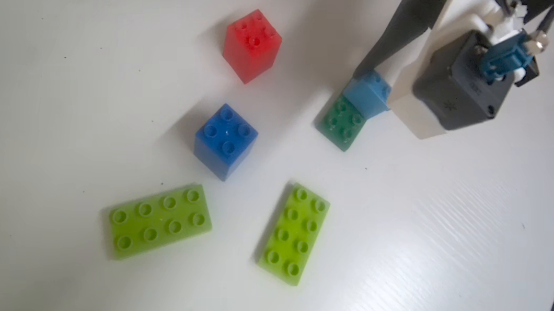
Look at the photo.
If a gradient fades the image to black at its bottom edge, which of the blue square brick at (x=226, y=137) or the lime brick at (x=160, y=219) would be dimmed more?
the lime brick
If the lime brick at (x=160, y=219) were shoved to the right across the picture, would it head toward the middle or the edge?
the middle
